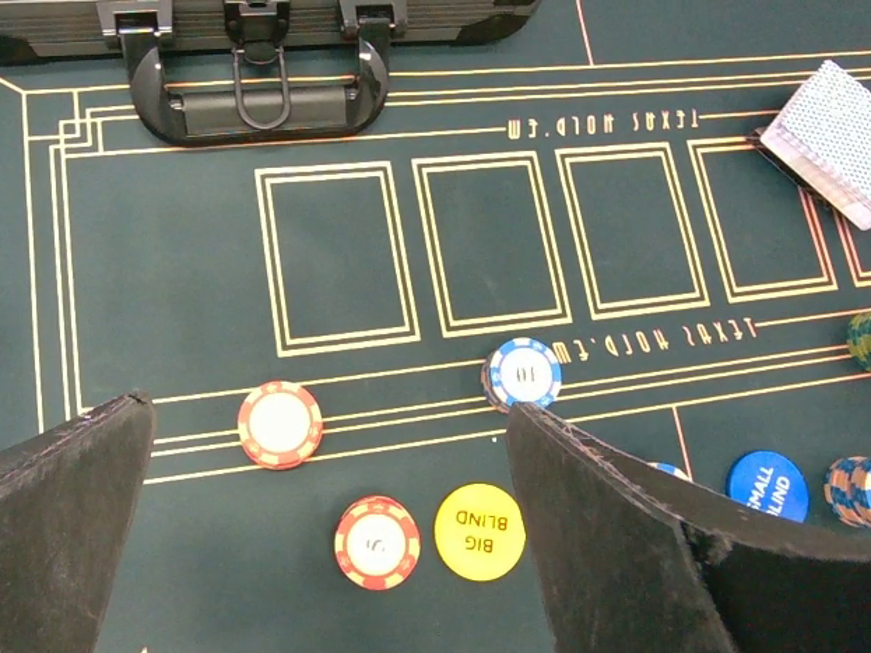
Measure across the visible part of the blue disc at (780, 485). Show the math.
Real span ≈ 4.9 cm
Endpoints: (731, 469), (809, 495)
Span in the image = √((809 - 731)² + (495 - 469)²) = 82 px
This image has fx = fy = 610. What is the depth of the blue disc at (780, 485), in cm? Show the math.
Depth = focal length · real span / span in the image = 610 · 4.9 / 82 = 36.5 cm
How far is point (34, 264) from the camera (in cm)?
31.5
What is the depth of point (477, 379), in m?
0.335
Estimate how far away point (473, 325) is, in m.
0.341
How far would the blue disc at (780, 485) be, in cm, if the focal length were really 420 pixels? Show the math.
Depth = focal length · real span / span in the image = 420 · 4.9 / 82 = 25.1 cm
